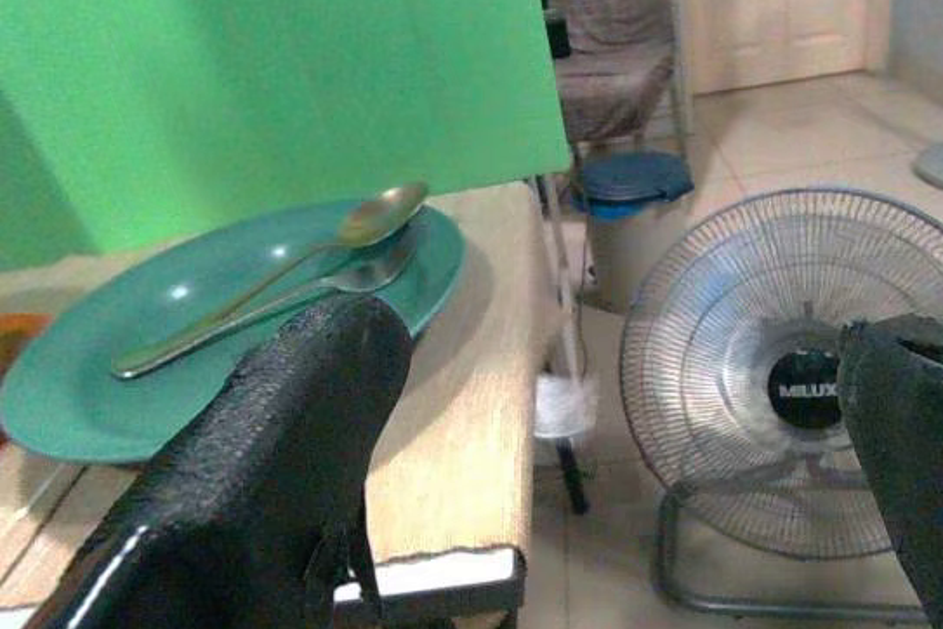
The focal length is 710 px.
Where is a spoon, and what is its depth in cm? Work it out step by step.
Pixel: (379, 271)
Edge pixels: (120, 377), (412, 253)
Size in pixels = √((412 − 120)² + (377 − 253)²) = 317 px
True size ≈ 15.6 cm
Depth = focal length × true size ÷ size in pixels = 710 × 15.6 ÷ 317 = 34.9 cm
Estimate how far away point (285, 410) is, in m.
0.07
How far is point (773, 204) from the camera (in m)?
0.82
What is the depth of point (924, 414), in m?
0.08
